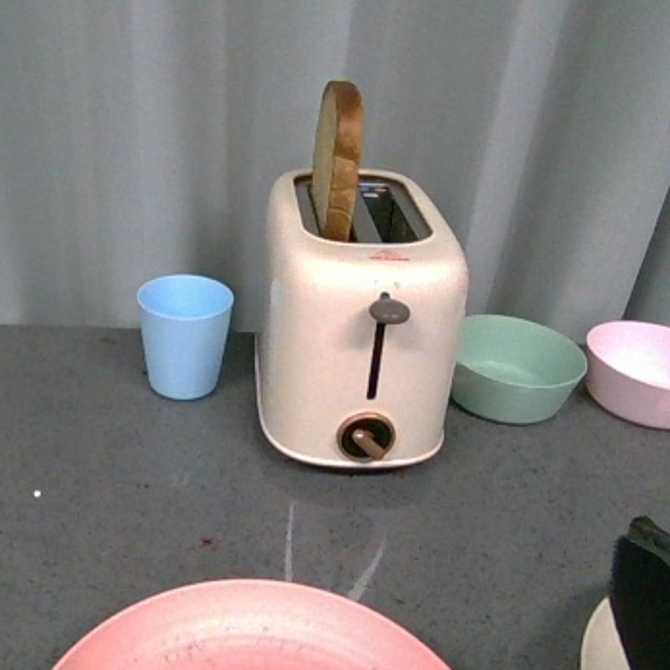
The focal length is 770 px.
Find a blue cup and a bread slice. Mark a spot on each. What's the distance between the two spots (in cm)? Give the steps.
Blue cup: at (180, 329), depth ≈ 59.1 cm
Bread slice: at (340, 126), depth ≈ 51.2 cm
Offset in the image plane ≈ 17.0 cm
Depth offset = 59.1 - 51.2 = 7.9 cm
Total distance = sqrt(offset in the image plane^2 + depth offset^2) = sqrt(17.0^2 + 7.9^2) = 18.7 cm
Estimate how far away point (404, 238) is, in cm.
54.4
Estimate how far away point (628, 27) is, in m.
0.589
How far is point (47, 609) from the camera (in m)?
0.448
